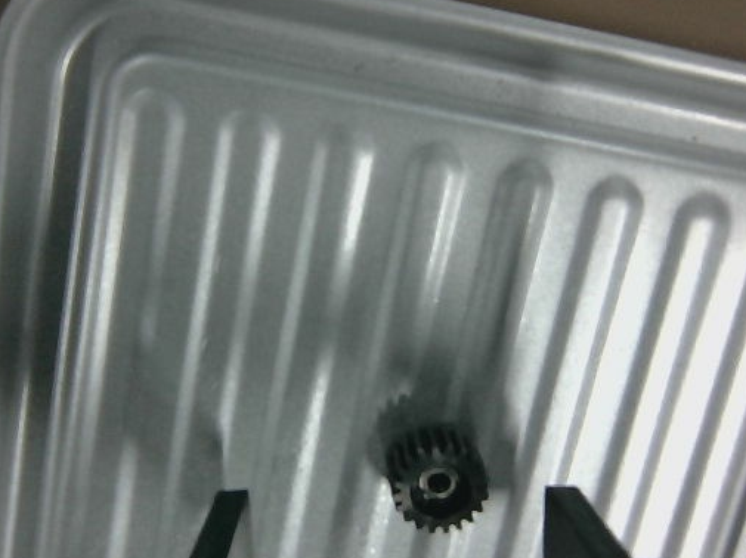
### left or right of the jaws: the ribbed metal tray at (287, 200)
left

